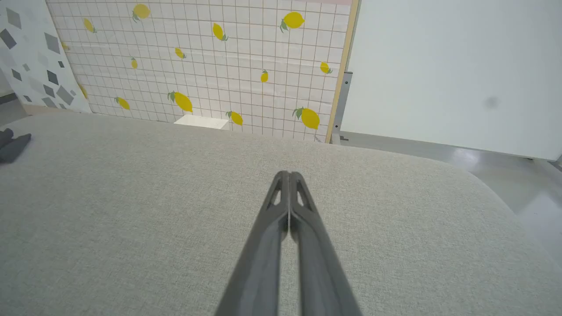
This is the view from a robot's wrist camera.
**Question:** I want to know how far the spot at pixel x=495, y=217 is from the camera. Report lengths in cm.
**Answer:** 31.4cm.

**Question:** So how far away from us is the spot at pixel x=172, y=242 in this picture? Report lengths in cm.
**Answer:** 23.6cm.

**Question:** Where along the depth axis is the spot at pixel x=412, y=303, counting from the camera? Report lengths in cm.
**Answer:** 20.1cm.

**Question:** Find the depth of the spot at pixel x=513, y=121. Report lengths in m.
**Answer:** 0.943m.

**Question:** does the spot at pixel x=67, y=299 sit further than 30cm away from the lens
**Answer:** No.

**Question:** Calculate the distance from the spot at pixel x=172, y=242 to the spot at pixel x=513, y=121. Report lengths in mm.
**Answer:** 1410mm.

